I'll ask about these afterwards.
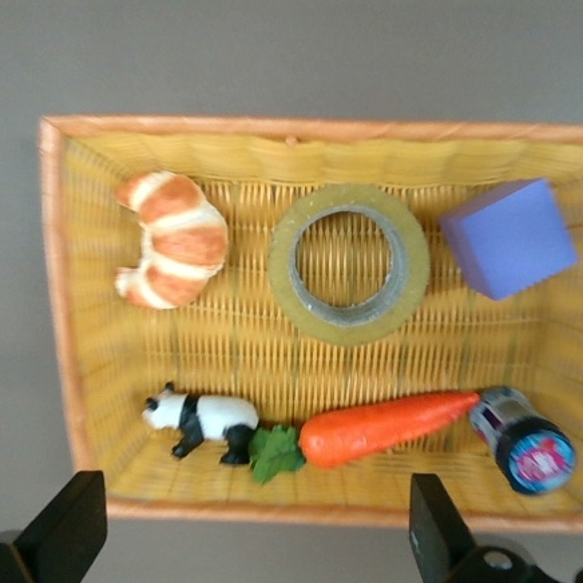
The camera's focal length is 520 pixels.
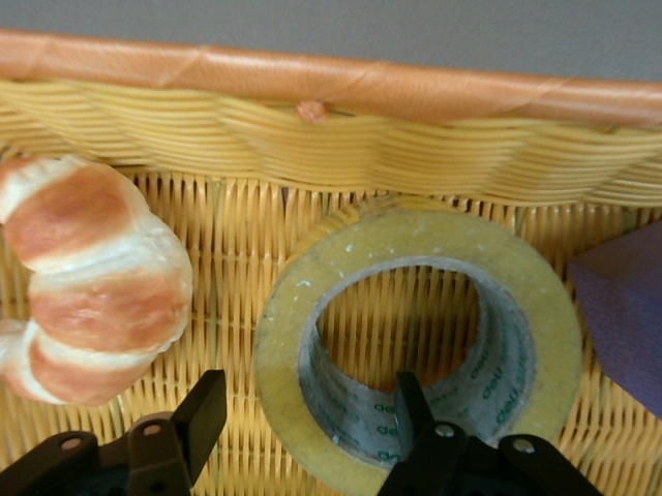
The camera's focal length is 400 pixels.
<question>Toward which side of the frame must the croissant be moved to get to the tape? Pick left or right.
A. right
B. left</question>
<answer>A.</answer>
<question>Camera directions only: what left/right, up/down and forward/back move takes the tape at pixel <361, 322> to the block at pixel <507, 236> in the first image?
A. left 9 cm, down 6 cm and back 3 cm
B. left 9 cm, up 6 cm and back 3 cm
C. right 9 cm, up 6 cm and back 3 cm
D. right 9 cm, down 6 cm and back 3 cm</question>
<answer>C.</answer>
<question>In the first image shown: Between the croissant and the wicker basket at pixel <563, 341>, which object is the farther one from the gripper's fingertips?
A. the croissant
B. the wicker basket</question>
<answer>B.</answer>
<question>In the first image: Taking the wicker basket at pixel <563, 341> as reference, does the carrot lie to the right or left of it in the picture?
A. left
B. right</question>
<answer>A.</answer>
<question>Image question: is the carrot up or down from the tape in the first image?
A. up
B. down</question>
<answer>B.</answer>
